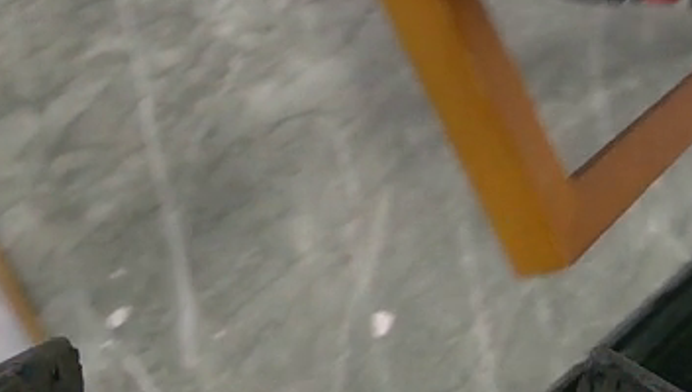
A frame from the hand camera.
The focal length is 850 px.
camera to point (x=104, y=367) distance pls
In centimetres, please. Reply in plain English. Approximately 29.8 cm.
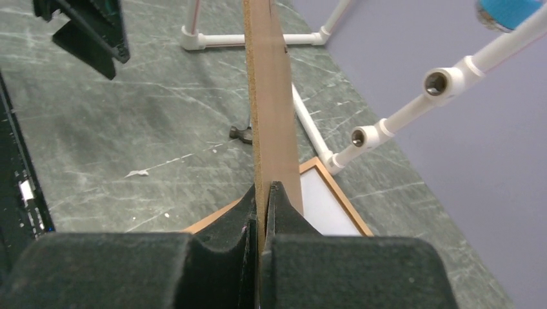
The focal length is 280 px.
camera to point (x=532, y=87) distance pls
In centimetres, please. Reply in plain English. Approximately 48.7 cm.
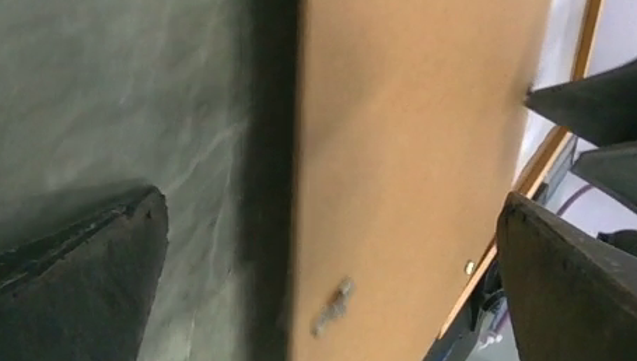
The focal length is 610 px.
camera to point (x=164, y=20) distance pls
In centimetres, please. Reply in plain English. Approximately 13.7 cm.
